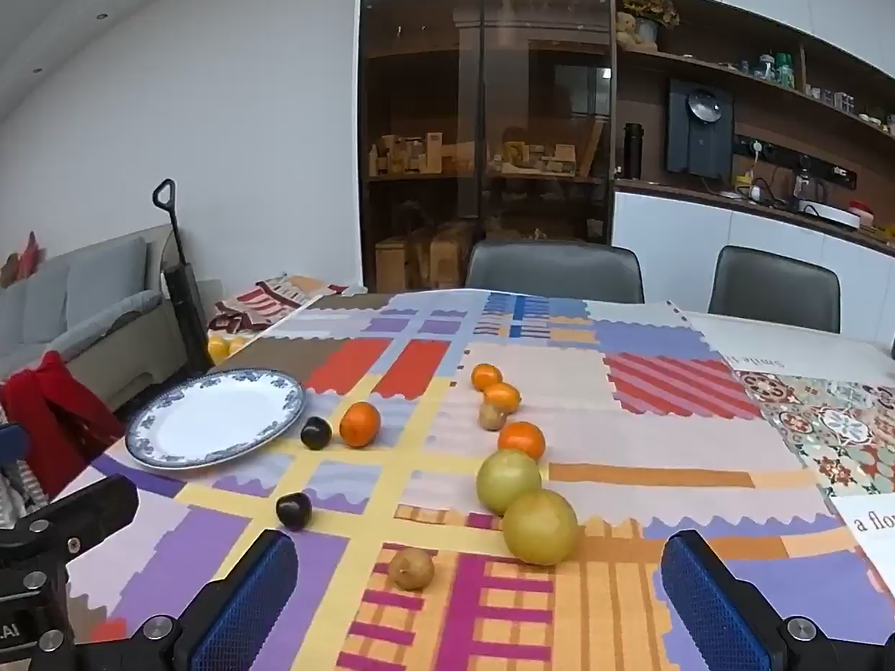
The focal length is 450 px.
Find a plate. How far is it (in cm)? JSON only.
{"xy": [226, 413], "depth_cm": 44.2}
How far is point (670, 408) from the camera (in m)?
0.47
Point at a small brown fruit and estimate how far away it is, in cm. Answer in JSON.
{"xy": [410, 570], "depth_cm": 25.4}
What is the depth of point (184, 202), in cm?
169.5
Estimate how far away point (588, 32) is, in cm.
104.1
